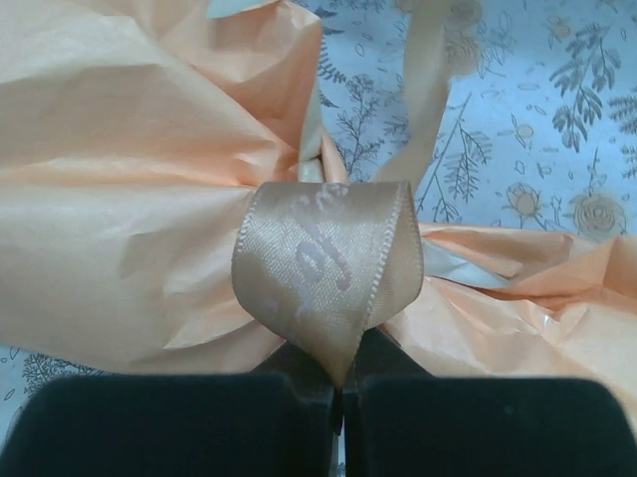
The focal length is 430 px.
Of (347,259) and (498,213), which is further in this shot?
(498,213)

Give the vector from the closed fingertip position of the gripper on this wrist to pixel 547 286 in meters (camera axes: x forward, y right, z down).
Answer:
(0.008, 0.078, -0.002)

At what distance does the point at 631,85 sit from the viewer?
246 mm

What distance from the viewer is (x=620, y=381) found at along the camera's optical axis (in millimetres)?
133

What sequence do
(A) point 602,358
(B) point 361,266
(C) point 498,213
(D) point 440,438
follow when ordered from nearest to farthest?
(D) point 440,438 < (B) point 361,266 < (A) point 602,358 < (C) point 498,213

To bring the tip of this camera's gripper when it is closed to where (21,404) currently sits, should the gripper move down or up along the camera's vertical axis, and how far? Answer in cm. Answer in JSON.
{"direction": "down", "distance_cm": 6.0}

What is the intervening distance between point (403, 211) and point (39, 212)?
13.5 cm

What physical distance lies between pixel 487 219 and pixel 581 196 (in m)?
0.054

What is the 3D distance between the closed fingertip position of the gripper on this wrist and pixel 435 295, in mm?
33

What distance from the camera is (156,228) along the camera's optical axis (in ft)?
0.529

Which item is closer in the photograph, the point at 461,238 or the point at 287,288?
the point at 287,288

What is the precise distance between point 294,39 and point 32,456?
179 millimetres

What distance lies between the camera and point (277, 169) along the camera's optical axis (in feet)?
0.617

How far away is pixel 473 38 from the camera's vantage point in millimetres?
279

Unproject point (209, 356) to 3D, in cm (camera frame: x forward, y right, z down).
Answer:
(16.9, -4.2, 4.6)

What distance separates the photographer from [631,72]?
250 mm

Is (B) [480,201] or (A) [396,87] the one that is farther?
(A) [396,87]

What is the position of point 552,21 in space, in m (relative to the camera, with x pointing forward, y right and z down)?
(0.276, 0.158, -0.147)

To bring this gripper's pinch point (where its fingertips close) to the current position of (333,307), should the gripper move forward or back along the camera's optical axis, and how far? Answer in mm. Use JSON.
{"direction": "back", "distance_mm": 71}

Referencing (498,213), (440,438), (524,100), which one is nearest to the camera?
(440,438)

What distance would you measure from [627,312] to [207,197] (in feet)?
0.535

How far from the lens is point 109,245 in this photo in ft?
0.517

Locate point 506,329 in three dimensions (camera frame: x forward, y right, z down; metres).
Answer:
(0.146, 0.066, 0.032)

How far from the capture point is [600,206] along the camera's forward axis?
216mm

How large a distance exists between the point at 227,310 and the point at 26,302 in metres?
0.072

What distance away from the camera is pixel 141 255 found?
0.526 feet

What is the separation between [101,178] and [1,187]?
0.101 feet
